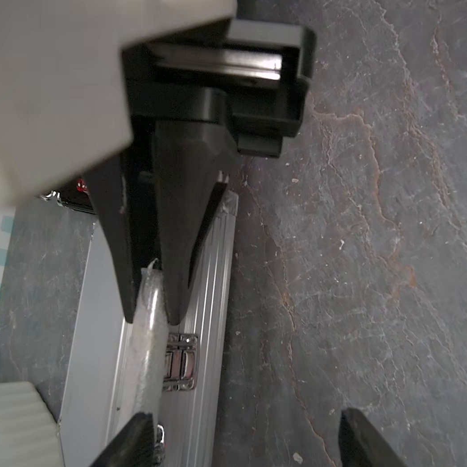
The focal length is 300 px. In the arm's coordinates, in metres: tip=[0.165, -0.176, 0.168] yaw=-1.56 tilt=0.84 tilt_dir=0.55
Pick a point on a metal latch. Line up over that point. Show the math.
Metal latch: at (183, 344)
Spot straight below the gripper: (348, 371)
Offset right in the image ≈ -0.057 m
Offset up in the image ≈ 0.023 m
Image right, in the arm's axes = (cos(yaw), sin(yaw)) = (cos(-1.56), sin(-1.56)) = (0.011, -1.000)
Image up, in the arm's axes = (-sin(yaw), cos(yaw)) = (1.000, 0.011)
Move = offset right · image right + offset up · image up = -0.057 · (0.011, -1.000) + 0.023 · (1.000, 0.011) = (0.022, 0.057) m
Goal = tip + move = (0.165, -0.176) + (0.022, 0.057) = (0.187, -0.119) m
Distance to move = √(0.022² + 0.057²) = 0.061 m
Lined up before moving (within 0.02 m)? 0.061 ≥ 0.02, so no
